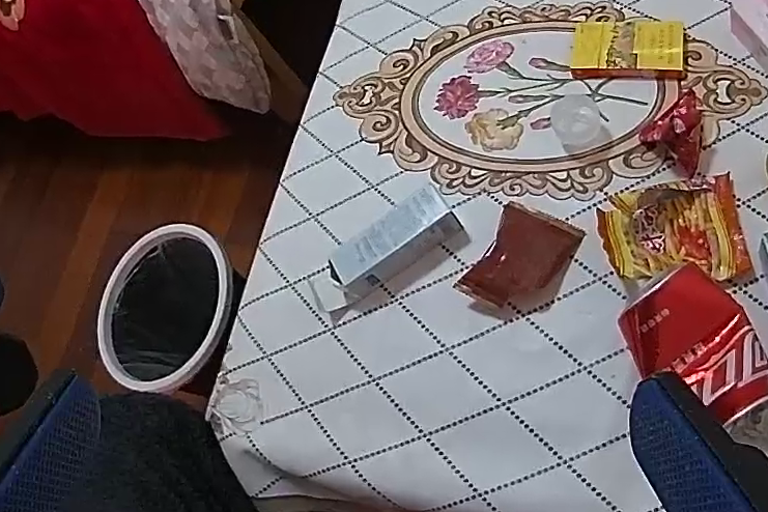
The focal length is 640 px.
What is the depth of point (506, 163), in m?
0.516
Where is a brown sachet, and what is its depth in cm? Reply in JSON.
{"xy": [514, 261], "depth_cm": 44.3}
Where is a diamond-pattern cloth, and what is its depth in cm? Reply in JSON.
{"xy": [473, 422], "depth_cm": 42.4}
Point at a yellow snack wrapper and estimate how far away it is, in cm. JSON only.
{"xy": [675, 230], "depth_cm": 41.2}
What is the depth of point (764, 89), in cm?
43.7
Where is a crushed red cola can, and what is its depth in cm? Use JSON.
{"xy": [695, 329], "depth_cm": 34.3}
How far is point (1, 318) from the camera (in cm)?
143.1
